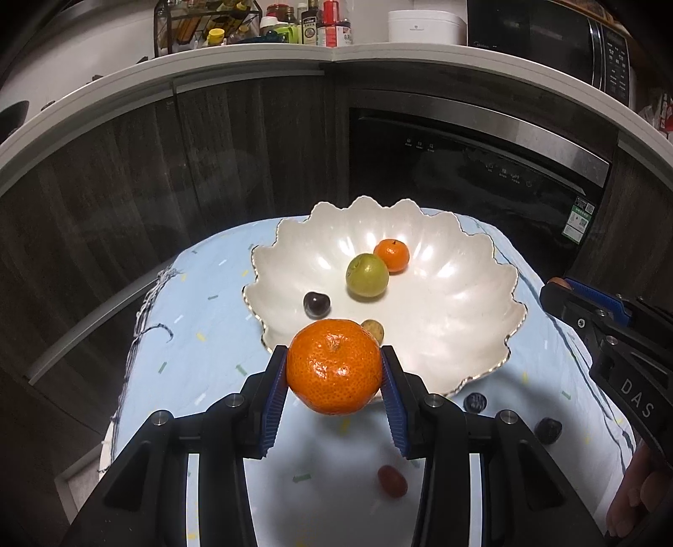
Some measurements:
### Give the depth of the mandarin located at <334, 366> relative to the camera.
Options: 29 mm | 53 mm | 96 mm
96 mm

### Where along the depth axis is the spot at <525, 225>, counting from the camera?
Options: 229 mm | 393 mm
393 mm

### Which is further into the scene, the spot at <221, 108> or the spot at <425, 404>?
Options: the spot at <425, 404> | the spot at <221, 108>
the spot at <221, 108>

### Can you tell how far the spot at <314, 300> is from the camera?
Options: 267 mm | 433 mm
267 mm

### Say which is more distant from the camera: the spot at <311, 350> or the spot at <287, 173>.
Options: the spot at <311, 350> | the spot at <287, 173>
the spot at <287, 173>

### How far is the mandarin located at <334, 366> from the spot at <525, 225>?
Options: 274 mm | 1734 mm | 937 mm | 507 mm
507 mm

### I'd like the distance from the camera to the spot at <429, 304>.
Options: 137 mm | 286 mm
286 mm

### How much distance lies between the spot at <311, 350> and the spot at <429, 304>, point to point?
Options: 325 mm | 221 mm
221 mm

